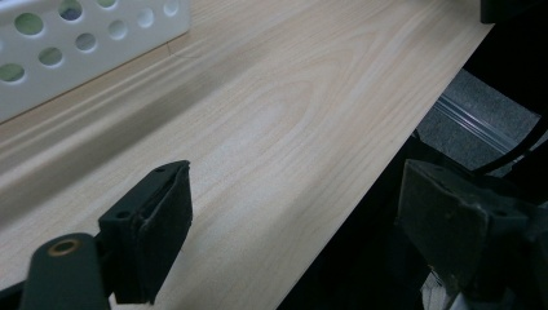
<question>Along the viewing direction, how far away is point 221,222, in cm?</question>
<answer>11.6 centimeters.</answer>
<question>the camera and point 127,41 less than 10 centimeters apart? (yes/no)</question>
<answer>No.</answer>
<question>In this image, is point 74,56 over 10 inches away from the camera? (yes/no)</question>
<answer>No.</answer>
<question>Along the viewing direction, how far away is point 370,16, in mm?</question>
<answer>210 millimeters.</answer>
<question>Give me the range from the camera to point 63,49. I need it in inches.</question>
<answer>4.6 inches.</answer>
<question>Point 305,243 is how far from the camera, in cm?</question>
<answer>11.8 centimeters.</answer>
